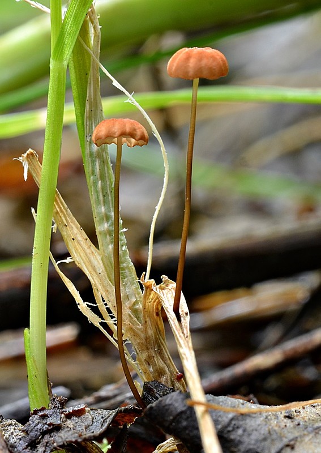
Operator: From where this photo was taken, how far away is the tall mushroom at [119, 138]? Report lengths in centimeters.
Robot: 13.9
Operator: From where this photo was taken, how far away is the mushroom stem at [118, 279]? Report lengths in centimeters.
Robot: 14.6
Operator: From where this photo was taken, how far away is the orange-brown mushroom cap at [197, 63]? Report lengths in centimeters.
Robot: 13.6
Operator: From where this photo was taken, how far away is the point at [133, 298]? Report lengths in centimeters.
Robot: 15.4
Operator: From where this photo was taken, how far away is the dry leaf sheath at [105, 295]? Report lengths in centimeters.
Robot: 15.2
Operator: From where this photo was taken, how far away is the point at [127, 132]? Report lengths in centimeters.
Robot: 13.6
